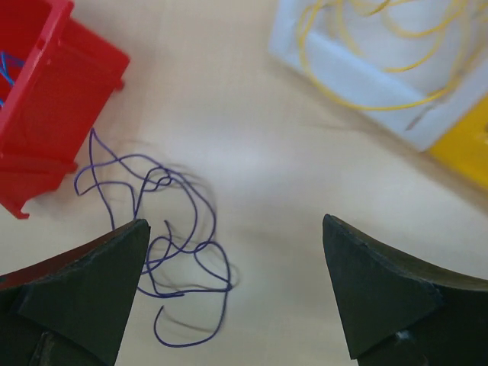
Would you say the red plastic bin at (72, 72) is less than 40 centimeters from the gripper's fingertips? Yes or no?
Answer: yes
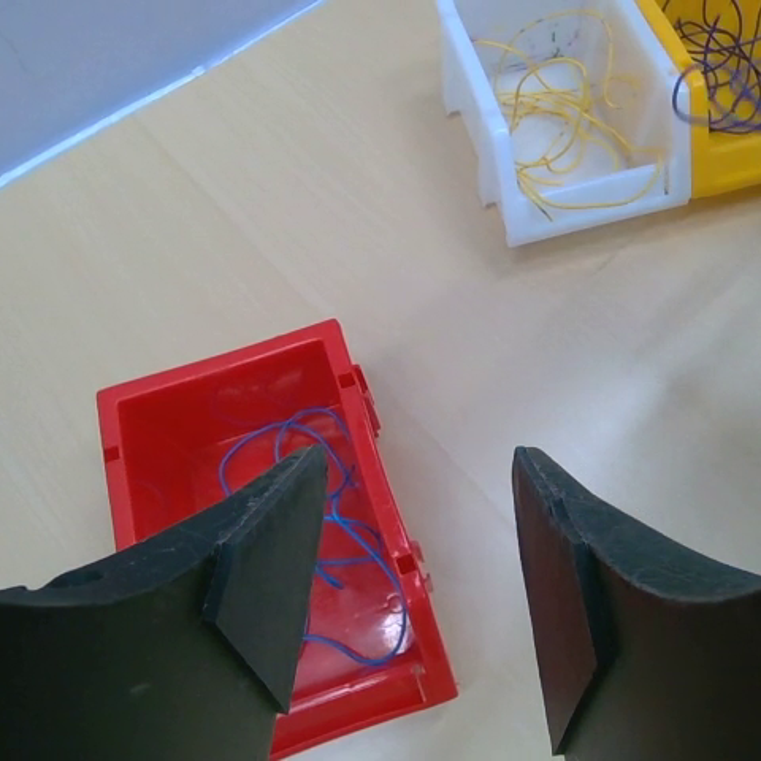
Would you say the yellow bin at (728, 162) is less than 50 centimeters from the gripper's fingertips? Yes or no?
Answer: yes
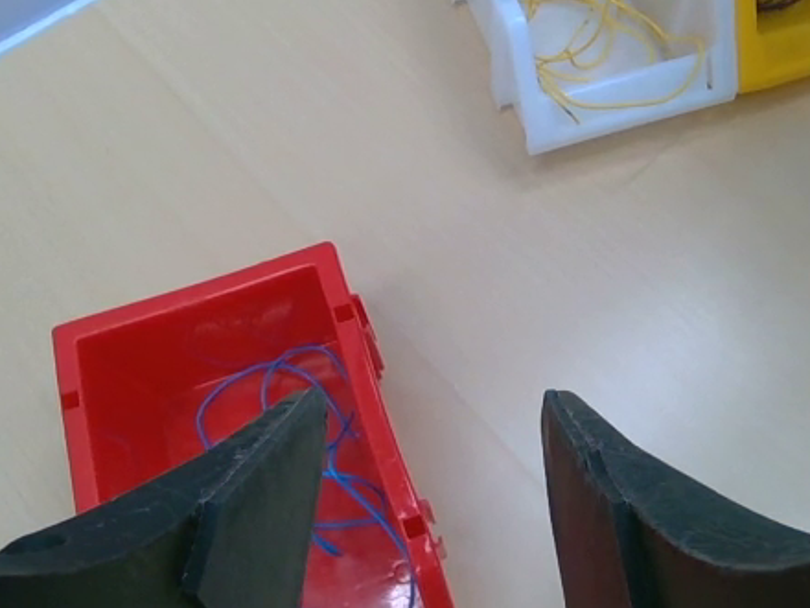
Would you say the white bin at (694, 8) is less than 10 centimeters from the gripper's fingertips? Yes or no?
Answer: no
